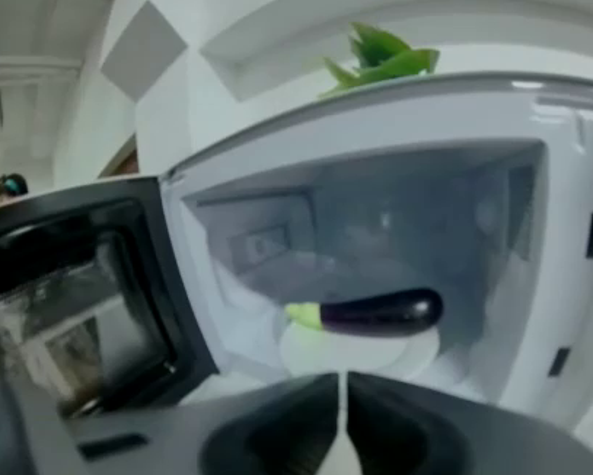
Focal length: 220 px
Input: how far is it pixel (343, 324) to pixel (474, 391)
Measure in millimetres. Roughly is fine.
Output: 131 millimetres
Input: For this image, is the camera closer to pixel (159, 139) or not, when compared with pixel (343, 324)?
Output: Nope
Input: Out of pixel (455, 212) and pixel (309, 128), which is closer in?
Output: Pixel (309, 128)
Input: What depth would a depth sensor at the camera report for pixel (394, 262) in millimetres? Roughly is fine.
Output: 356 millimetres
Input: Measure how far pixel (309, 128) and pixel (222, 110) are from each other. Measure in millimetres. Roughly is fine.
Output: 678 millimetres
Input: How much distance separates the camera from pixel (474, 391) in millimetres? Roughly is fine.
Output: 108 millimetres
